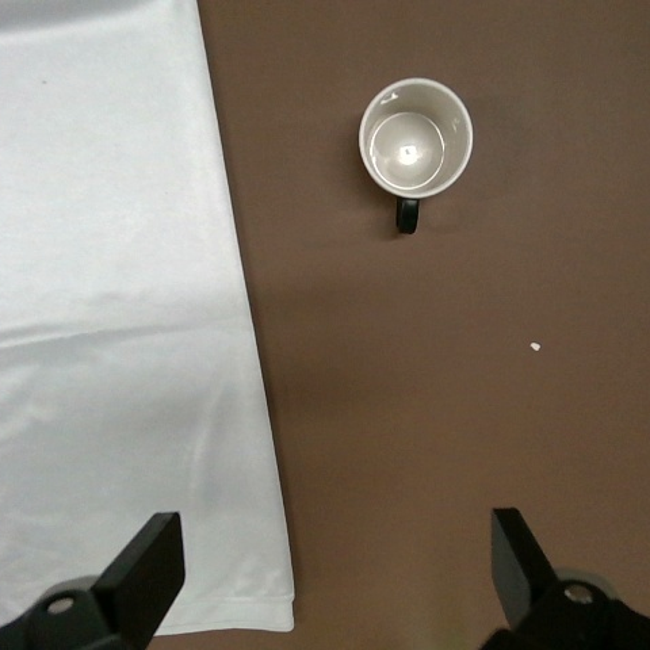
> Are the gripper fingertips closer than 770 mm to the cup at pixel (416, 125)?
Yep
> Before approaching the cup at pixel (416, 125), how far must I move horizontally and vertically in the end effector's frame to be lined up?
Right 57 mm / up 217 mm
